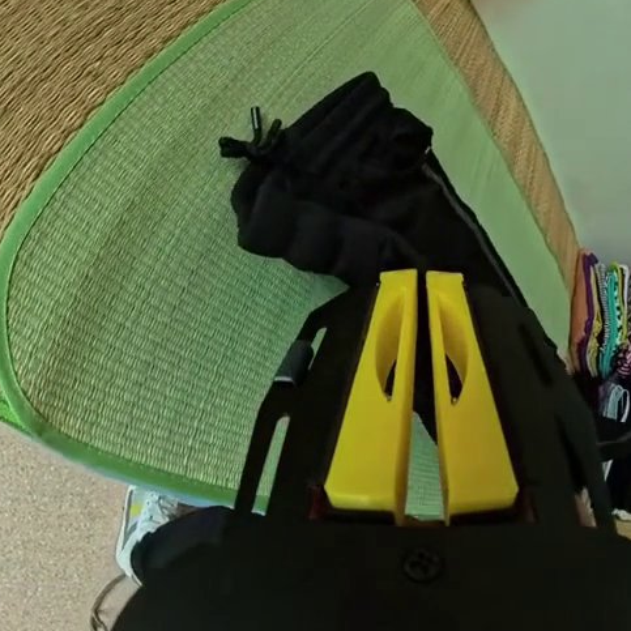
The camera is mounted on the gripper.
How much greater is the camera distance to pixel (323, 72) than to the green mat at (129, 302)? Reply in plain English.
With the green mat at (129, 302) set to zero depth, pixel (323, 72) sits at 11.4 centimetres.
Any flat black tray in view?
no
